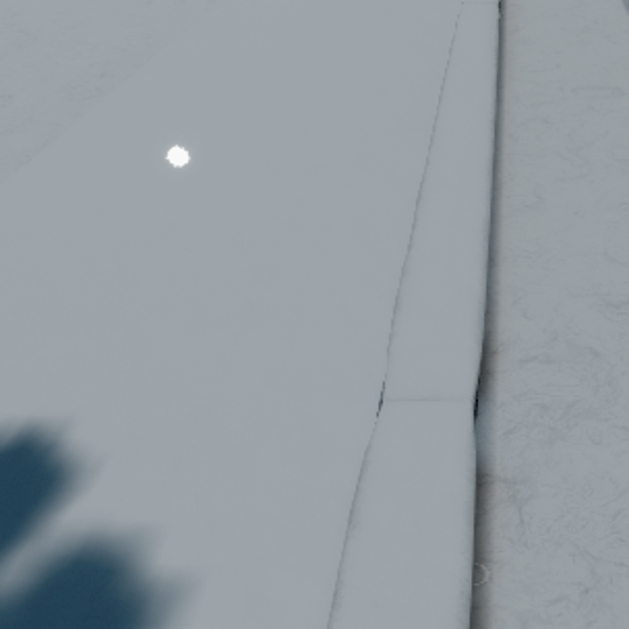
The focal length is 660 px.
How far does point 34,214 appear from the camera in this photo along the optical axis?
13.1ft

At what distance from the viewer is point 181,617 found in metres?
1.86

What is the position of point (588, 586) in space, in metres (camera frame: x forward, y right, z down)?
(1.78, 0.80, 0.80)

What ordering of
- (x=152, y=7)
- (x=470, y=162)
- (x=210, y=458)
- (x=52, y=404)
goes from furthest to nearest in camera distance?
(x=152, y=7), (x=470, y=162), (x=52, y=404), (x=210, y=458)

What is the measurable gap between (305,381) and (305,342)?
0.77 feet

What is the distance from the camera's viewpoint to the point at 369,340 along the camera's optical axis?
2.62 m

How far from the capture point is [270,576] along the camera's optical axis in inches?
75.0

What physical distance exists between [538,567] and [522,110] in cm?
349

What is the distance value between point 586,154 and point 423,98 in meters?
1.23

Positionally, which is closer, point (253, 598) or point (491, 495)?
point (253, 598)

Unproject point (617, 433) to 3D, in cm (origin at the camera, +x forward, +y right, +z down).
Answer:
(219, 108, 43)

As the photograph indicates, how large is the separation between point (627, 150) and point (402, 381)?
244 centimetres

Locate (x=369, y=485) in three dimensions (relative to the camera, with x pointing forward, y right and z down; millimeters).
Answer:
(2042, 178, 534)

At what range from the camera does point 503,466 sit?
86.1 inches

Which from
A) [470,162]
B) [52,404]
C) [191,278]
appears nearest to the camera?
[52,404]

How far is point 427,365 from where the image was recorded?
7.92 ft

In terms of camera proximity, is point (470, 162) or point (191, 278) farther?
point (470, 162)

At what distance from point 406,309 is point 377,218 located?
803mm

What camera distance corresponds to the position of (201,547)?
2.03 m

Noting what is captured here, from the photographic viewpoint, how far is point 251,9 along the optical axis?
6895mm

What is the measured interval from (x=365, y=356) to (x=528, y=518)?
0.87m

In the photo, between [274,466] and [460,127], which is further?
[460,127]

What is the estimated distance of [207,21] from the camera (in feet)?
22.0
